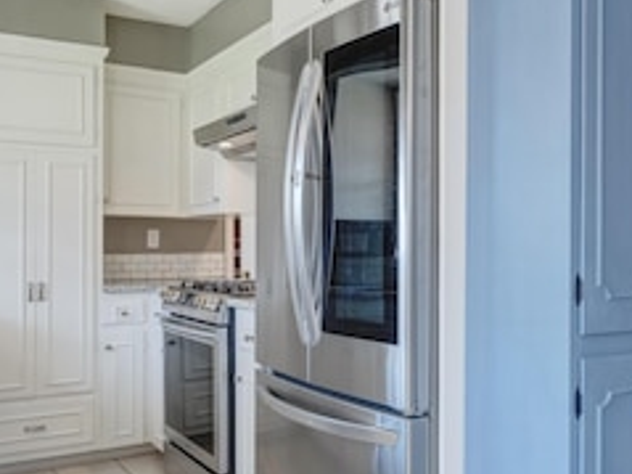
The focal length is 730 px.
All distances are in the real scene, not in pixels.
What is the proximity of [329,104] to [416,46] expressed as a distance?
393mm

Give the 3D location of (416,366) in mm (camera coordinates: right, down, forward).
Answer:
(266, 336, 1868)

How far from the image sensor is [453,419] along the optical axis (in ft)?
6.23

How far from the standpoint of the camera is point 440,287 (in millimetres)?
1886

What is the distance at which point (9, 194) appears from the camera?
3.99m

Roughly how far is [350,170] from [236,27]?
7.38 feet

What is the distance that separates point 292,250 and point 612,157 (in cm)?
100

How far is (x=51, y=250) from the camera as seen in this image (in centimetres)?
407

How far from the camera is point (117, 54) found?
466cm

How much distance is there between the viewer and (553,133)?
165cm

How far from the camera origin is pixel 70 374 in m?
4.09

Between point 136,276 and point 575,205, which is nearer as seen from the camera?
point 575,205

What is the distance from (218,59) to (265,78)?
69.2 inches

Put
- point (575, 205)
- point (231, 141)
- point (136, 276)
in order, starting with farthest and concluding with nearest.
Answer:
point (136, 276)
point (231, 141)
point (575, 205)

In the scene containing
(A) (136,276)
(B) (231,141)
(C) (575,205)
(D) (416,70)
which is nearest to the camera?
(C) (575,205)

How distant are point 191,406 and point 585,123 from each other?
8.08 feet

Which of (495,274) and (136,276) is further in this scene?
(136,276)

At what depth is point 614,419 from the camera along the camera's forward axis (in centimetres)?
166

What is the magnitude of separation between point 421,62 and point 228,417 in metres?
1.82

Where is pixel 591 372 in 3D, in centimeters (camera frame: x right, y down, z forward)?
(64, 31, 163)

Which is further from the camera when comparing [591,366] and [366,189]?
[366,189]

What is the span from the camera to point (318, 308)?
2.21 m

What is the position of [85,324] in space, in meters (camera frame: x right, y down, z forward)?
(-1.25, 0.49, 4.15)
